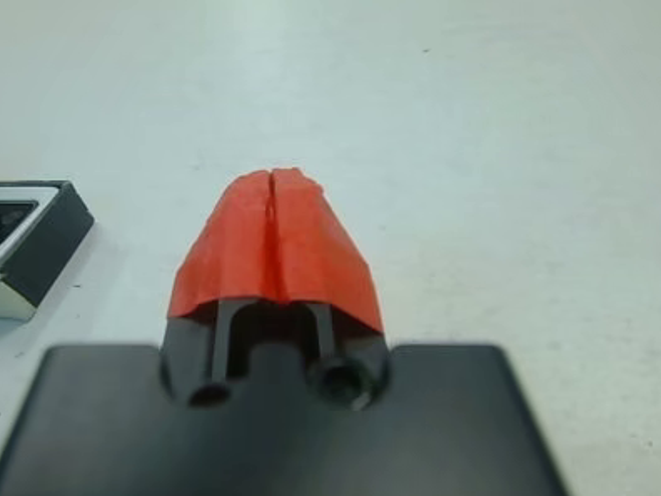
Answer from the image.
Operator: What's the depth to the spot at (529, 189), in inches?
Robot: 6.3 in
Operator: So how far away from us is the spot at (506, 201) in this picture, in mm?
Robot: 158 mm
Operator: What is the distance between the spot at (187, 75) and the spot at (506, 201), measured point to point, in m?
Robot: 0.179 m
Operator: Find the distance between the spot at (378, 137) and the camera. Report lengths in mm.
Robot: 191 mm
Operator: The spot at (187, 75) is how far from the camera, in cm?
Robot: 25.5 cm
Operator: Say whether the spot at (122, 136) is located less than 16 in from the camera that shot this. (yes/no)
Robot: yes
